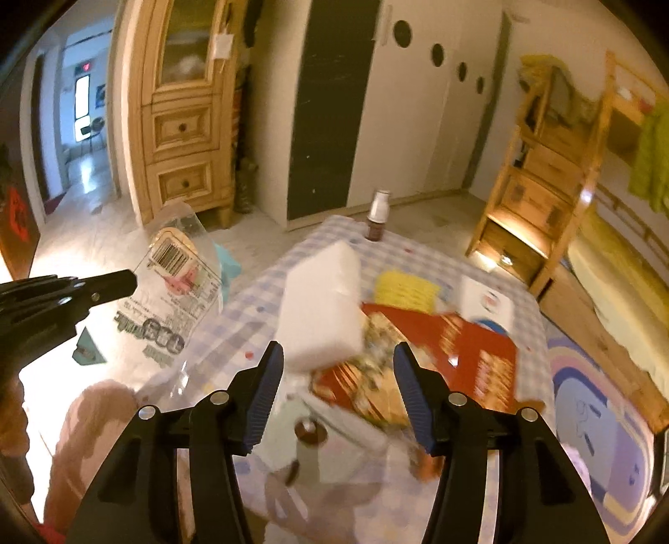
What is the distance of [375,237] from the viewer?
1.434ft

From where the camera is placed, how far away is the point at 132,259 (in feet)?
0.451

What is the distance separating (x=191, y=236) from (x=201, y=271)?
0.098ft

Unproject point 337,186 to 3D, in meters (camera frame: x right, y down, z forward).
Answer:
(-0.001, -0.504, 1.256)

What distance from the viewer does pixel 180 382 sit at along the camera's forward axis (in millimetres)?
207

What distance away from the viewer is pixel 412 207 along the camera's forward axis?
1689 millimetres

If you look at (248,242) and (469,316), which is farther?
(248,242)

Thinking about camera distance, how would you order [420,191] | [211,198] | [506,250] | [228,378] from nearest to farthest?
[228,378] → [211,198] → [506,250] → [420,191]

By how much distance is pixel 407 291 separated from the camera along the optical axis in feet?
0.787

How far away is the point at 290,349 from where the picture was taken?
0.602ft

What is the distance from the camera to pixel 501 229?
120.6cm

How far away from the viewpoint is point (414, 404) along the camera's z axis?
83mm

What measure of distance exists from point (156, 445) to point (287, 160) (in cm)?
113.5

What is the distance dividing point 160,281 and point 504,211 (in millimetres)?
1591

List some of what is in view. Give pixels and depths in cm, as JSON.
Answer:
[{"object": "white box", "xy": [487, 304], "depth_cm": 17.8}, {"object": "red printed carton", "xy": [473, 352], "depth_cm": 15.5}, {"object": "white cap", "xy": [379, 216], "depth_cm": 41.3}, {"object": "white foam block", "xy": [322, 310], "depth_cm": 18.1}, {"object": "bag", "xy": [176, 293], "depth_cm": 17.0}]

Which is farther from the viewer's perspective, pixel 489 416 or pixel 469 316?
pixel 469 316

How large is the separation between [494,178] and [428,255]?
2.451 m

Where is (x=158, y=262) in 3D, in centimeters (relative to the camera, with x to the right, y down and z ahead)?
(-13.0, -1.7, 15.4)
